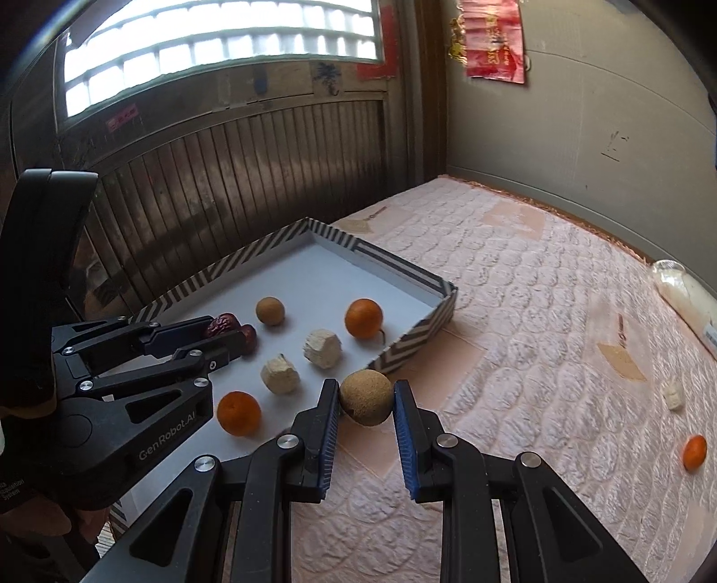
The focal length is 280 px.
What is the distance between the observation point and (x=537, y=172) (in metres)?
0.54

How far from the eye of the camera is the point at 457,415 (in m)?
0.18

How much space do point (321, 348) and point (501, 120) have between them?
0.74m

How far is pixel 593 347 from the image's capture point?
0.658 ft

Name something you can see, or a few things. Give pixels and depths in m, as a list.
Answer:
- tan round fruit [365, 397]: 0.107 m
- tan ball [270, 310]: 0.238 m
- pink quilt [538, 314]: 0.238 m

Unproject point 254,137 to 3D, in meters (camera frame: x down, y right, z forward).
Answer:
(-0.290, -0.169, 0.348)

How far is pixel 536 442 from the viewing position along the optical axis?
0.500ft

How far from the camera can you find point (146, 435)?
6.8cm

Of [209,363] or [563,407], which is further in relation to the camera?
[563,407]

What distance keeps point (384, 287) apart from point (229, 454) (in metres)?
0.21

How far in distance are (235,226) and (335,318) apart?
28.3 cm

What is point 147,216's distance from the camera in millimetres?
281

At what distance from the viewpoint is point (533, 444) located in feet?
0.50

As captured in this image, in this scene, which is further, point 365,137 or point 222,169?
point 365,137

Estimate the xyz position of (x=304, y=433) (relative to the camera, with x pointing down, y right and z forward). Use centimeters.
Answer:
(3.8, -1.8, 8.4)

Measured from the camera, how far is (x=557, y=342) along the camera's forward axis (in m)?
0.21

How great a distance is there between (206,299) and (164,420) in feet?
0.80

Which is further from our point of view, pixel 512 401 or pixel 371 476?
pixel 512 401
